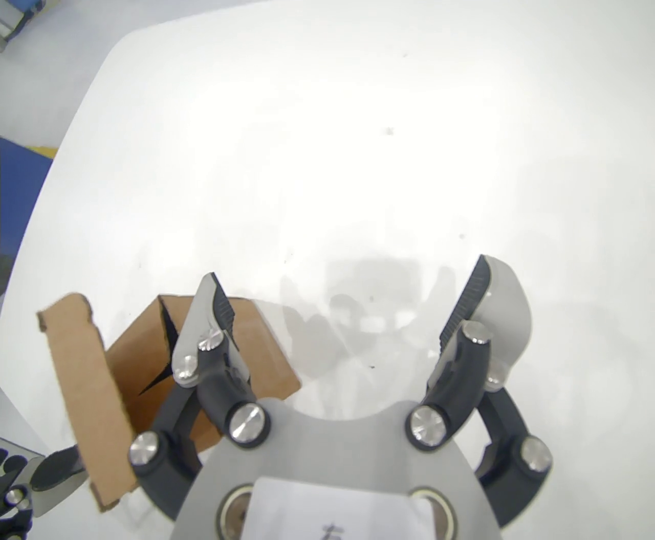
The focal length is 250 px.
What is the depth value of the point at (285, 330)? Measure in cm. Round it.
19cm

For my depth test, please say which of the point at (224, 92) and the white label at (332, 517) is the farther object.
the point at (224, 92)

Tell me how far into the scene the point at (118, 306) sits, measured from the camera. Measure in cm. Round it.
25cm

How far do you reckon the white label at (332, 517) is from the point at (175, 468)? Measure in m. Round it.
0.04m

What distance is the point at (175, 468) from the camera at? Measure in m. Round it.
0.06m

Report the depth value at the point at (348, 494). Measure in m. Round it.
0.05m

